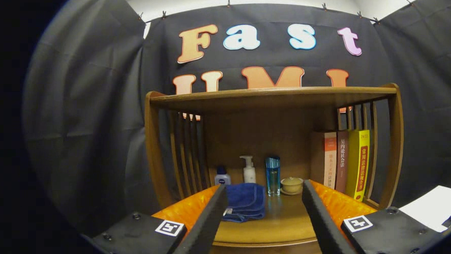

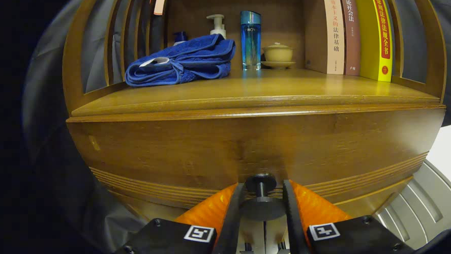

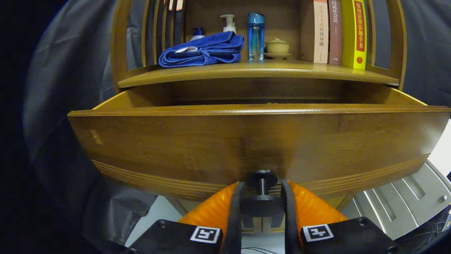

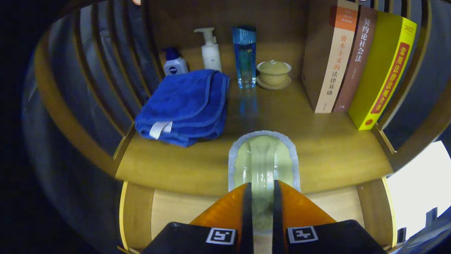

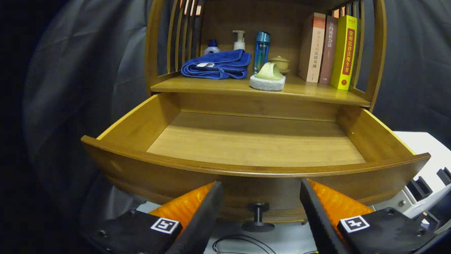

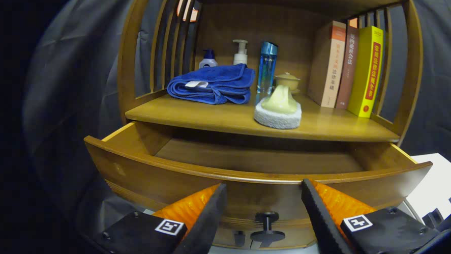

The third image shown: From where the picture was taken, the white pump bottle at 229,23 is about 467 mm away.
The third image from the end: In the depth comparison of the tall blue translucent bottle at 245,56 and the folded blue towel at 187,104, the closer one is the folded blue towel.
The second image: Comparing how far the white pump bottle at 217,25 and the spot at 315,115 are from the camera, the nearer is the spot at 315,115.
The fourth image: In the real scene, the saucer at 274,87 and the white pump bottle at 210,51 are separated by 197 mm, point to point.
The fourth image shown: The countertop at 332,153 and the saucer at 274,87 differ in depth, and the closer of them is the countertop.
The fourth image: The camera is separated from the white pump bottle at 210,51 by 384 mm.
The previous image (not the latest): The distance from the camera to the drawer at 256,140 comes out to 392 mm.
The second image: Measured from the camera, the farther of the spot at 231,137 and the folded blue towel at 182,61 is the folded blue towel at 182,61.
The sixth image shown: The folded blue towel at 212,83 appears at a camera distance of 358 mm.
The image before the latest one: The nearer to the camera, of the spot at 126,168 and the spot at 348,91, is the spot at 126,168.
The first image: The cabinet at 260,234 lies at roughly 342 mm from the camera.
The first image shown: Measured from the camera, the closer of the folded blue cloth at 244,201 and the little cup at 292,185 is the folded blue cloth.
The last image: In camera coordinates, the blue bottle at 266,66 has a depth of 488 mm.
